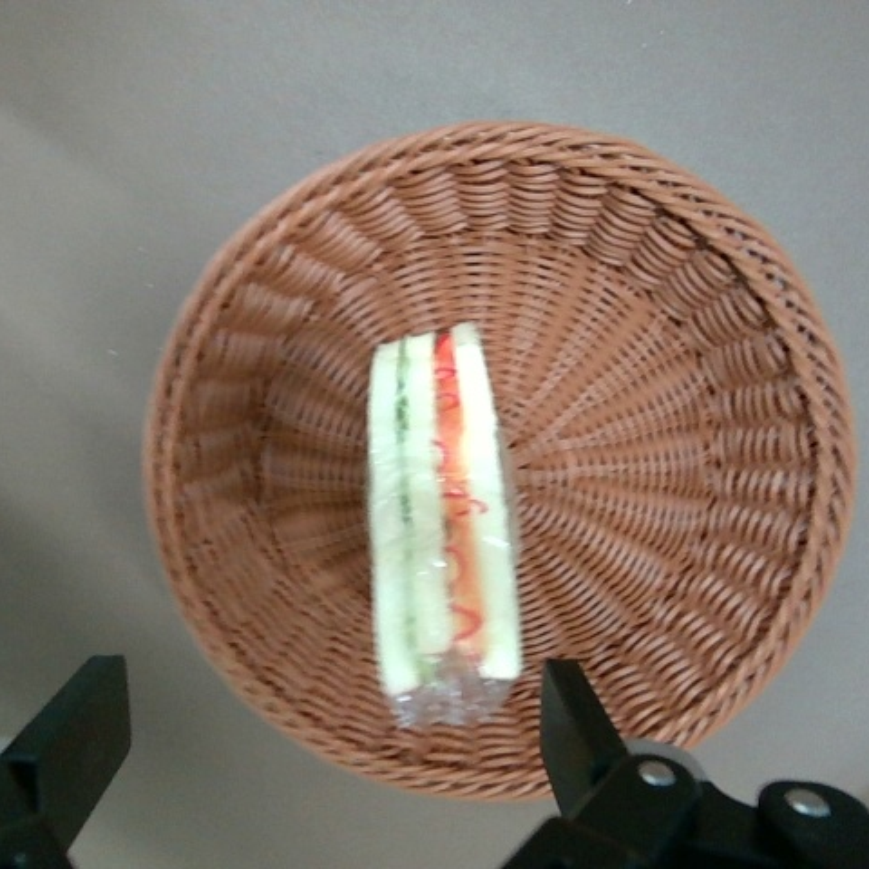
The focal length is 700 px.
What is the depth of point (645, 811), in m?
0.10
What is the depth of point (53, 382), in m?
0.35
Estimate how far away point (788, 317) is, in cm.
26.6
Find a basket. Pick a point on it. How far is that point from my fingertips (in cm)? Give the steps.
Where the fingertips would meet: at (340, 668), depth ~ 16.3 cm
Basket: at (663, 361), depth ~ 31.5 cm
Ahead = object depth - fingertip depth = 31.5 - 16.3 = 15.2 cm
Right of the fingertips ~ 13.4 cm
Down from the fingertips ~ -9.0 cm
Straight-line distance = sqrt(ahead**2 + right**2 + down**2) = sqrt(15.2**2 + 13.4**2 + (-9.0)**2) = 22.2 cm
